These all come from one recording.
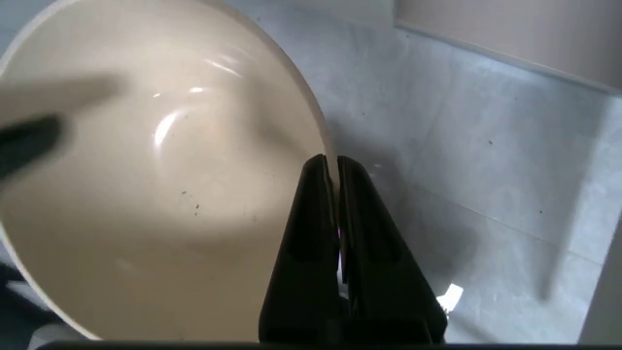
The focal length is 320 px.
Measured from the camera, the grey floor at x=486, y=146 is 0.605 m away.
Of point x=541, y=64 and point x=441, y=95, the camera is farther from point x=441, y=95.
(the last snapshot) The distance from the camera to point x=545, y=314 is 0.593 m.
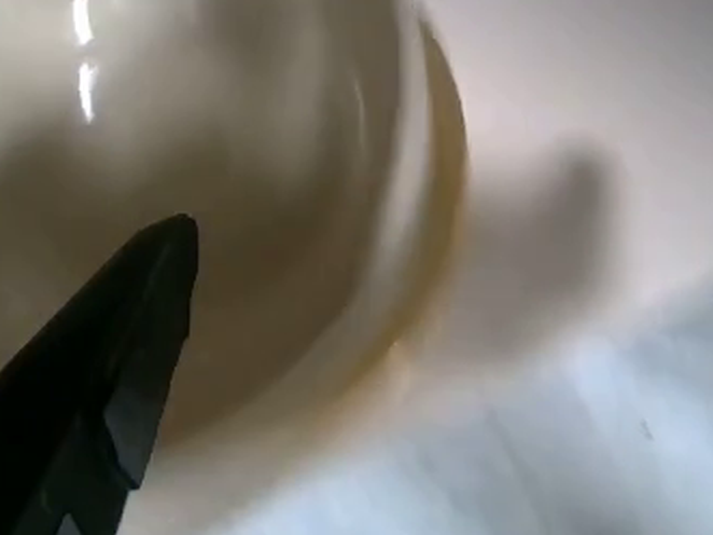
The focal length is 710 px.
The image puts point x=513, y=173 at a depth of 0.189 m.
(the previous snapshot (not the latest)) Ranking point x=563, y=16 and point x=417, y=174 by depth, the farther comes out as point x=417, y=174.
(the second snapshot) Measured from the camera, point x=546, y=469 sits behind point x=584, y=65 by 0.417 m.
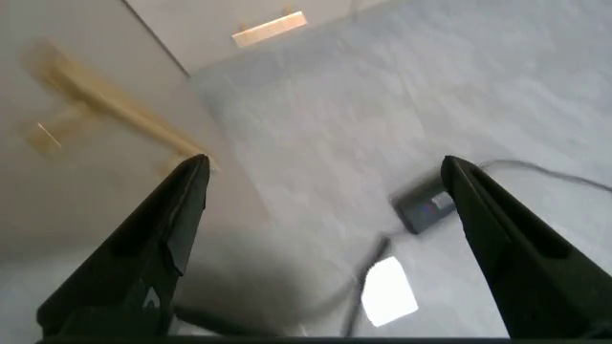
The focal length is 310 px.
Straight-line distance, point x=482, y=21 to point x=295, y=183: 0.690 m.
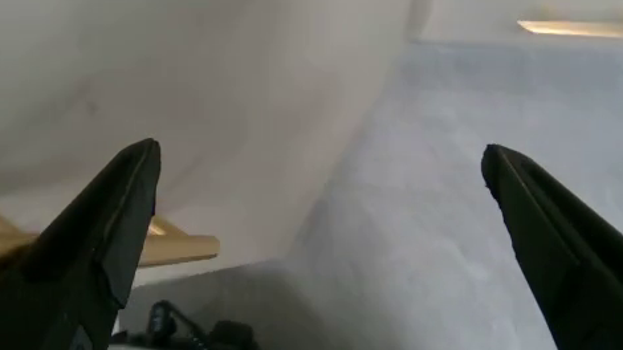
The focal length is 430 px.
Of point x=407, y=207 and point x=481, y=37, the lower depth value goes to point x=481, y=37.
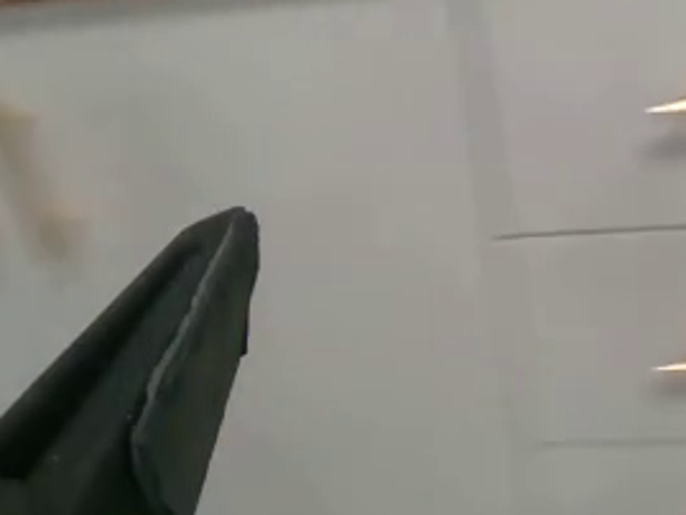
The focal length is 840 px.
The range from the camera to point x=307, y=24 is 0.596 m.
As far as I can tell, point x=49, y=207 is 0.751 m from the camera.
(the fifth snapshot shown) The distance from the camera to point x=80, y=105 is 0.684 m.
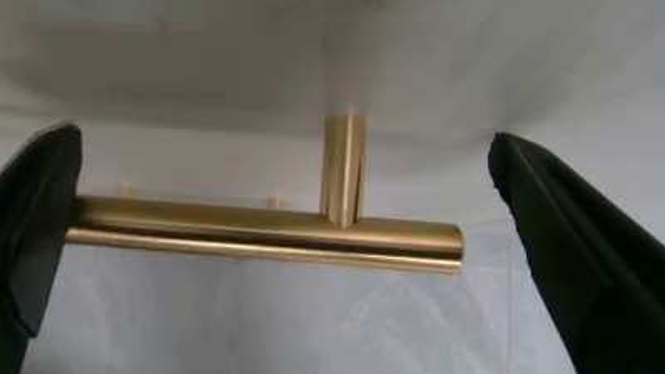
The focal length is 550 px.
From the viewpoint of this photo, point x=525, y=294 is 0.576 m away.
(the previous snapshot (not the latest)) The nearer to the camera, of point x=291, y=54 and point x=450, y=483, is point x=291, y=54.
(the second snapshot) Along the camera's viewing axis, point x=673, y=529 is 0.562 m out.
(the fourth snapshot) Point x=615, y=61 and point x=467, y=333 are 0.539 m apart.
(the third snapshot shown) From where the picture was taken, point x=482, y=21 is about 0.868 m away.
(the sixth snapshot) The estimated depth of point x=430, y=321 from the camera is 0.559 m.
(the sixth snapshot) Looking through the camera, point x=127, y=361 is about 0.510 m away.
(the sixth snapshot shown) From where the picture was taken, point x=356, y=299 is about 0.551 m away.
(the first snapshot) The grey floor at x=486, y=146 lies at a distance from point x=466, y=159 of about 0.044 m.
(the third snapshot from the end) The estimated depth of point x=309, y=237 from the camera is 0.790 m.
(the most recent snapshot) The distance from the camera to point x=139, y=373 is 0.510 m.
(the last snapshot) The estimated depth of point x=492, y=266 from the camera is 0.576 m.
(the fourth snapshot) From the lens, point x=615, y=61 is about 0.776 m away.
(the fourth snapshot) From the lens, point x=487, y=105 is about 0.791 m away.
